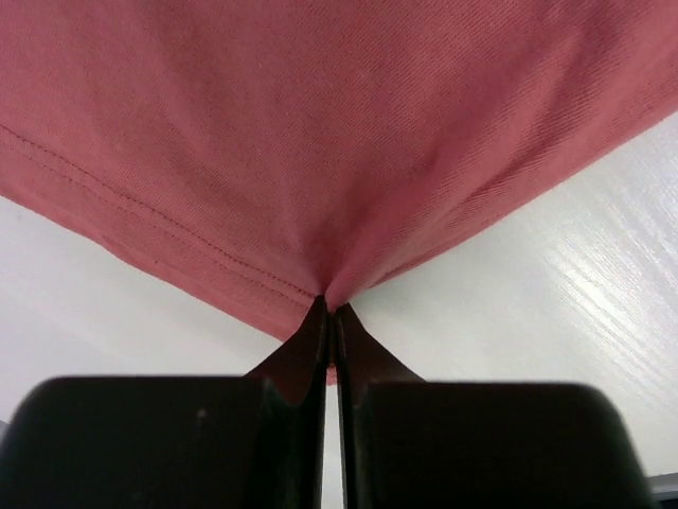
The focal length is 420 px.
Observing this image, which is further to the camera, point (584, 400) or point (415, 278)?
point (415, 278)

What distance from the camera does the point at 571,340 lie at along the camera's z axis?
0.13 m

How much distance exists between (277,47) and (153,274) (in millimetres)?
98

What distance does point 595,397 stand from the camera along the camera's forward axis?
3.4 cm

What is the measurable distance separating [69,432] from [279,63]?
0.294 ft

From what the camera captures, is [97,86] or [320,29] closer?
[320,29]

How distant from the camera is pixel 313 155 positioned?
0.369 ft

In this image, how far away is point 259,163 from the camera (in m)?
0.12

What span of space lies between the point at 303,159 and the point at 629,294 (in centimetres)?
10.0

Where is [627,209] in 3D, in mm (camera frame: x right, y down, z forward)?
(71, -12, 101)

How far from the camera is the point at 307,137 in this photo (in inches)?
4.31

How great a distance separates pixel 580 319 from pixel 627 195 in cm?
4.4

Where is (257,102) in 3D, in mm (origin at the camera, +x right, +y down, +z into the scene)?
(-21, -40, 106)

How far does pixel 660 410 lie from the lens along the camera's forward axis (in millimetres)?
146

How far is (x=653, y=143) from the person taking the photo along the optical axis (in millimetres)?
90

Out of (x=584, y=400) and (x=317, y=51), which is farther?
(x=317, y=51)

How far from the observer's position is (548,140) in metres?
0.09

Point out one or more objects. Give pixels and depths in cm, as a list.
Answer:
- cloth (317, 139): 10.9 cm
